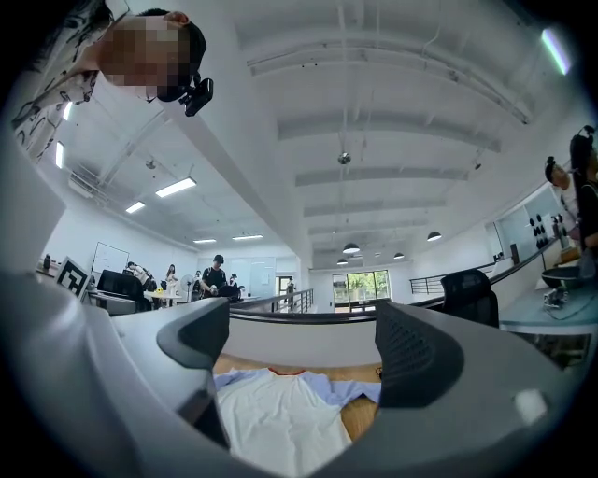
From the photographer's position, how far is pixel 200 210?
4526 mm

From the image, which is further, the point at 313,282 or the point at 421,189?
the point at 313,282

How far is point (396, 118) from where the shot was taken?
5.865 ft

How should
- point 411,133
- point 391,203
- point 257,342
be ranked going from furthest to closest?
point 391,203
point 411,133
point 257,342

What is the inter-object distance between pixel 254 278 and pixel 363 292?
15.677 ft

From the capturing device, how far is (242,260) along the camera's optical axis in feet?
19.297

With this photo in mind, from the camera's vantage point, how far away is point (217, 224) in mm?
5576

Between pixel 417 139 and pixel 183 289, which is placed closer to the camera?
pixel 417 139

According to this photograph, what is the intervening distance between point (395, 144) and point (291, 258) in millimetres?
5101

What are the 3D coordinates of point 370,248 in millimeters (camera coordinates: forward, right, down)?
(6455, 3484, 722)

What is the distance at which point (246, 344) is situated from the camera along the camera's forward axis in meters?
0.658

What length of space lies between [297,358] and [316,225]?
525.1cm

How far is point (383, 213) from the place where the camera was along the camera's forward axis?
4.782 meters

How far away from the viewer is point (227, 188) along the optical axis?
3603mm

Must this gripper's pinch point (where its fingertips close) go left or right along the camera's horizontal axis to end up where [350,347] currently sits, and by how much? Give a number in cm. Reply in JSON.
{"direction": "right", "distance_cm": 26.7}

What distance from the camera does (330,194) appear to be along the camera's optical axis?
13.415 ft

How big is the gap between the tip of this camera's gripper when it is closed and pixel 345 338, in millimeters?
720

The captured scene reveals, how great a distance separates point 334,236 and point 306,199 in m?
2.654

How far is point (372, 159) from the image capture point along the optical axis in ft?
9.424

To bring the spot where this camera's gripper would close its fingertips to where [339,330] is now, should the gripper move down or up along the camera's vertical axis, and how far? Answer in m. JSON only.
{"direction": "down", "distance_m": 0.434}

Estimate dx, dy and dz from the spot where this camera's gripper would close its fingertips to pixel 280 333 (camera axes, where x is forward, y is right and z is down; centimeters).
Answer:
(54.8, -8.8, 47.4)

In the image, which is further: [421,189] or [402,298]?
[402,298]

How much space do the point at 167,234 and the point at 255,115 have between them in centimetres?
597.9

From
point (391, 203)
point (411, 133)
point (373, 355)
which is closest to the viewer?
point (373, 355)

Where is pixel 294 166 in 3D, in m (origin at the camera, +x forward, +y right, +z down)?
(3.156, -0.096, -1.589)

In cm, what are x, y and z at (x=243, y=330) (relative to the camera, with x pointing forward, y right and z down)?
(68.8, -31.6, 54.8)
